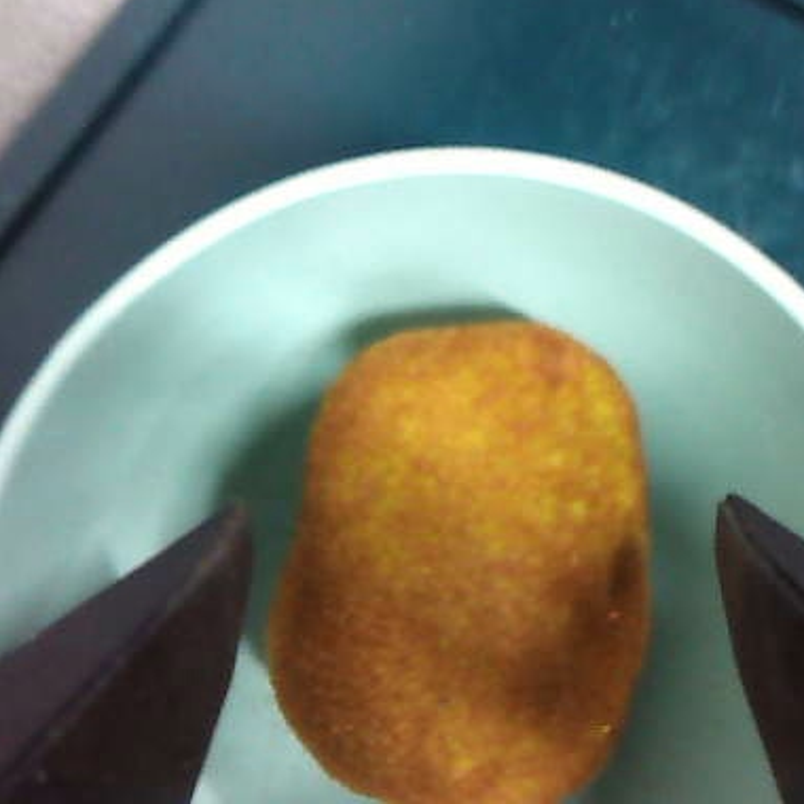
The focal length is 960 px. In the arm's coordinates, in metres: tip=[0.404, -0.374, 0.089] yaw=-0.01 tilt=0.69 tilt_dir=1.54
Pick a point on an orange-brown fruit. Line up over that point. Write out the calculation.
Orange-brown fruit: pixel (468, 553)
Going straight down, the gripper lands at: (494, 532)
Offset right in the picture ≈ -0.003 m
Offset up in the picture ≈ -0.002 m
Picture right, in the arm's axes = (cos(yaw), sin(yaw)) = (cos(-0.01), sin(-0.01)) = (1.000, -0.010)
Picture up, in the arm's axes = (-sin(yaw), cos(yaw)) = (0.010, 1.000)
Move = offset right · picture right + offset up · picture up = -0.003 · (1.000, -0.010) + (-0.002) · (0.010, 1.000) = (-0.003, -0.002) m
New position = tip + move = (0.404, -0.374) + (-0.003, -0.002) = (0.401, -0.376) m
Distance to move = √((-0.003)² + (-0.002)²) = 0.004 m
Lined up before moving (within 0.02 m)? 0.004 < 0.02, so yes
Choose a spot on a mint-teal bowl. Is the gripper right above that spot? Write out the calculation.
Mint-teal bowl: pixel (769, 320)
Going straight down, the gripper lands at: (494, 532)
Offset right in the picture ≈ 0.038 m
Offset up in the picture ≈ 0.028 m
Picture right, in the arm's axes = (cos(yaw), sin(yaw)) = (cos(-0.01), sin(-0.01)) = (1.000, -0.010)
Picture up, in the arm's axes = (-sin(yaw), cos(yaw)) = (0.010, 1.000)
Move = offset right · picture right + offset up · picture up = 0.038 · (1.000, -0.010) + 0.028 · (0.010, 1.000) = (0.038, 0.028) m
New position = tip + move = (0.404, -0.374) + (0.038, 0.028) = (0.442, -0.346) m
Distance to move = √(0.038² + 0.028²) = 0.047 m
Lined up (within 0.02 m)? 0.047 ≥ 0.02, so no
